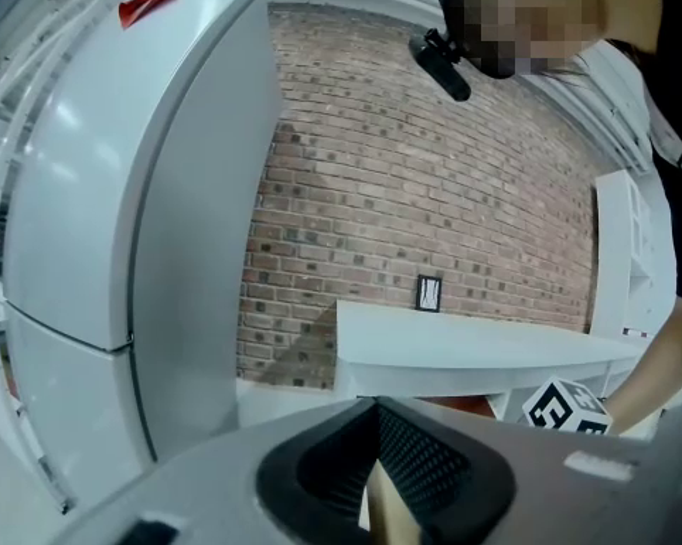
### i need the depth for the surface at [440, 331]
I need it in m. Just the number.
0.476

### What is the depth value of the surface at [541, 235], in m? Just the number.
0.914

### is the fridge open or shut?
shut

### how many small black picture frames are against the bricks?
There is one small black frame.

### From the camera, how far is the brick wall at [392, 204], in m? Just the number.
0.868

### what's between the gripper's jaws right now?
a pale tan, wood-like piece

